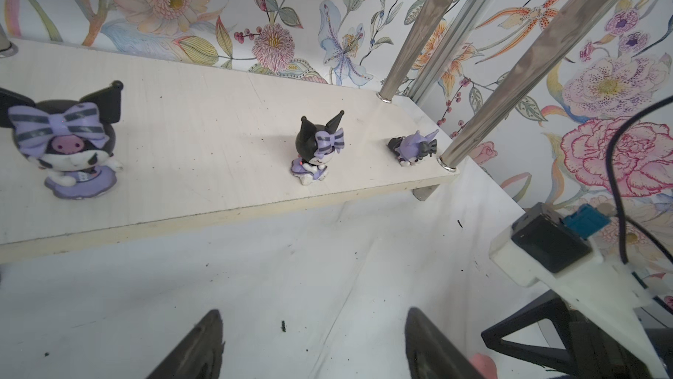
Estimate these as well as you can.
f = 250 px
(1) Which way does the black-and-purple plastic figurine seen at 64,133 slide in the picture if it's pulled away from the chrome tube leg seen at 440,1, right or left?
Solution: left
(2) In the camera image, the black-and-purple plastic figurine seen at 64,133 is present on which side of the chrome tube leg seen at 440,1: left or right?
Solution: left
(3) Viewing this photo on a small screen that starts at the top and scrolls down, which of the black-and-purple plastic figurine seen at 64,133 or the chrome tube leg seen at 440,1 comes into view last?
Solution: the black-and-purple plastic figurine
